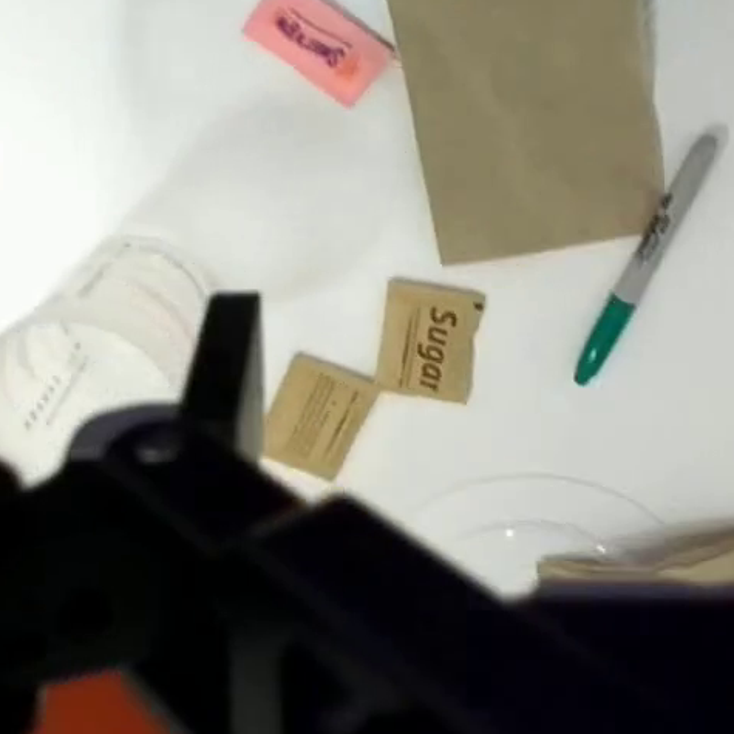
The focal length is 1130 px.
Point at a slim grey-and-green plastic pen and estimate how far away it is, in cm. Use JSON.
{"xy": [651, 254], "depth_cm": 52.1}
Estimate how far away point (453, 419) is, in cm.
57.0
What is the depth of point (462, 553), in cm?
59.4
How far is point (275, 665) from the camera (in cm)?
9.6
